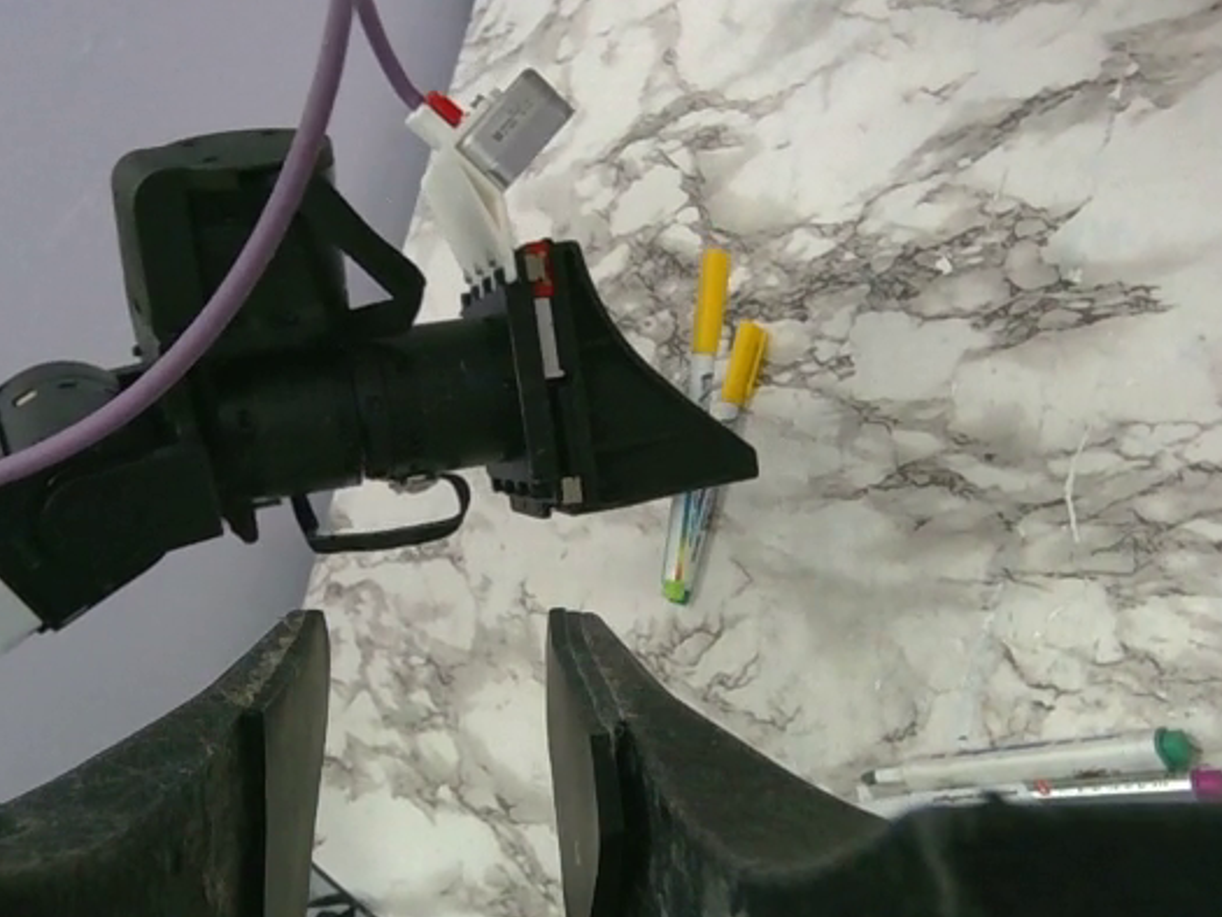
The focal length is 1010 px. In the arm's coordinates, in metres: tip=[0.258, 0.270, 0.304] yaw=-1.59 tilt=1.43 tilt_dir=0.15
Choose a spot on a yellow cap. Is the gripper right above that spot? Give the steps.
Yellow cap: pixel (708, 261)
Where the gripper would land: (1161, 825)
Error right in the picture ≈ -0.114 m
Error up in the picture ≈ 0.283 m
Picture right, in the arm's axes = (cos(yaw), sin(yaw)) = (cos(-1.59), sin(-1.59)) = (-0.019, -1.000)
Picture up, in the arm's axes = (-sin(yaw), cos(yaw)) = (1.000, -0.019)
Move = error right * picture right + error up * picture up = -0.114 * (-0.019, -1.000) + 0.283 * (1.000, -0.019) = (0.285, 0.109) m
New position = tip + move = (0.258, 0.270) + (0.285, 0.109) = (0.543, 0.379) m
Length of the move = sqrt(0.285^2 + 0.109^2) = 0.305 m
Lined up (within 0.02 m)? 0.305 >= 0.02, so no
